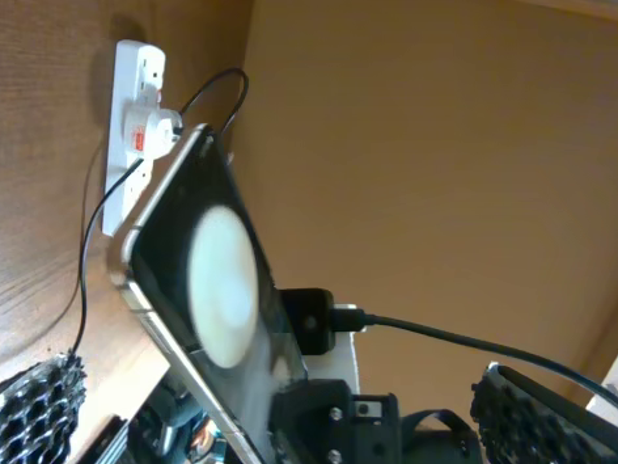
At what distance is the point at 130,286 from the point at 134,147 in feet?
1.156

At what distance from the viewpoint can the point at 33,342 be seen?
394mm

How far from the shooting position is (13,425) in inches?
2.75

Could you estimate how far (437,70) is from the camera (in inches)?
28.19

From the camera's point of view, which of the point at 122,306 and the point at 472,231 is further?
the point at 472,231

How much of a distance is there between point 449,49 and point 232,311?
2.276 ft

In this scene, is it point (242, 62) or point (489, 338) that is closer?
point (242, 62)

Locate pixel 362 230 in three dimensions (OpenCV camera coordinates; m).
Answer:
(0.100, -0.004, 0.817)

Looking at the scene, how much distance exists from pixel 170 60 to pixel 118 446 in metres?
0.577

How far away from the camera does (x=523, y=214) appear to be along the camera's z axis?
0.755 metres

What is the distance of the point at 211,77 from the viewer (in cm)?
64.1

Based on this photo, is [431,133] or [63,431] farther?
[431,133]

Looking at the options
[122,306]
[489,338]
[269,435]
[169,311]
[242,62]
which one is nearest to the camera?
[169,311]

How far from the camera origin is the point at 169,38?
0.487 m

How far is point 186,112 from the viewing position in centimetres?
58.6

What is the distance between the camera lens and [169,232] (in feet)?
0.367

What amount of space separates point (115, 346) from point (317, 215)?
42.4 centimetres

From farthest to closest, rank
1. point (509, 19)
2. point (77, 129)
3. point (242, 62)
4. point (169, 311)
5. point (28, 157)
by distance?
point (242, 62), point (509, 19), point (77, 129), point (28, 157), point (169, 311)

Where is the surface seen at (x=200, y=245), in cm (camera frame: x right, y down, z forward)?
(-3.3, 0.4, 12.9)

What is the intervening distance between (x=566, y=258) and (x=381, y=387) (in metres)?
0.433

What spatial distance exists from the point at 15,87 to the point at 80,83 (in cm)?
7.2

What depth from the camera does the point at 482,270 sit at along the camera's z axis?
796mm

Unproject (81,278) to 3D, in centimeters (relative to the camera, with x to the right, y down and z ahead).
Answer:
(-24.4, 5.0, 44.4)
